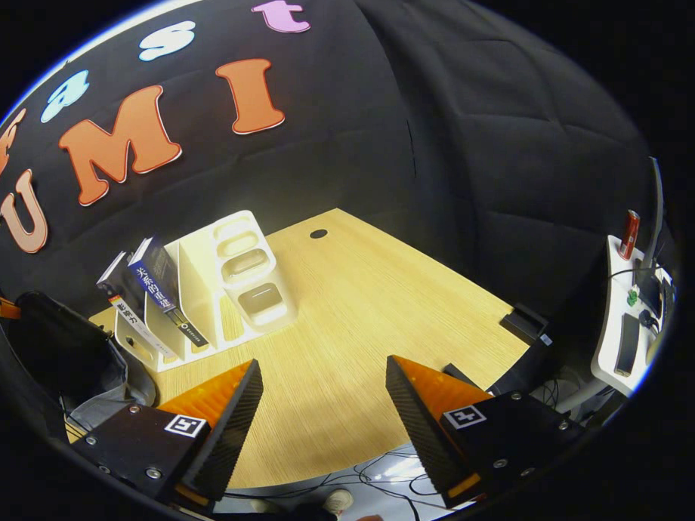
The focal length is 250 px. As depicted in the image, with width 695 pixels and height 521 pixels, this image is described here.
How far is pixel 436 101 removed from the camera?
57.2 cm

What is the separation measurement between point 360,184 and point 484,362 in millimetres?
741

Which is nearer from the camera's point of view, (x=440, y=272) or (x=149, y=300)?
(x=149, y=300)

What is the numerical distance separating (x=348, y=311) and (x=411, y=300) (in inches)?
4.52

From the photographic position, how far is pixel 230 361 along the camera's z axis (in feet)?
1.178

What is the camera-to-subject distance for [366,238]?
2.078ft

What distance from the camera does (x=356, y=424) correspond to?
0.239 m

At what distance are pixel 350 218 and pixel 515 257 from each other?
57.2 centimetres

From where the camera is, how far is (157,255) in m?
0.341

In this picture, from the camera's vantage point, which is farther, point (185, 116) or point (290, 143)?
point (290, 143)

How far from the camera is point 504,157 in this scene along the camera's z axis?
514 millimetres

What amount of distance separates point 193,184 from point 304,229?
376 millimetres

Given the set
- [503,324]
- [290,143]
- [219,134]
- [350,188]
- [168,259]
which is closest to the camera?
[503,324]

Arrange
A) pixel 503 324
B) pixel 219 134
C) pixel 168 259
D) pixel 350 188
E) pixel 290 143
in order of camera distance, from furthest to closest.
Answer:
pixel 350 188, pixel 290 143, pixel 219 134, pixel 168 259, pixel 503 324

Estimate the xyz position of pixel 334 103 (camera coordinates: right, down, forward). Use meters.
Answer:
(-0.020, -0.565, 0.616)

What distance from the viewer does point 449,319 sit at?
1.182 feet

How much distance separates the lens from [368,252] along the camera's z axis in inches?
22.65

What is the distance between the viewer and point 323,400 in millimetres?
278

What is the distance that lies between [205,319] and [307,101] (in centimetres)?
72.7

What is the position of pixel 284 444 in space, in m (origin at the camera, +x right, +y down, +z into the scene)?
(-0.069, 0.272, 0.218)

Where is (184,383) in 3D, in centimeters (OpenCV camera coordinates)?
(-29.0, 26.2, 31.5)

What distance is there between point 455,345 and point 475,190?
585 mm
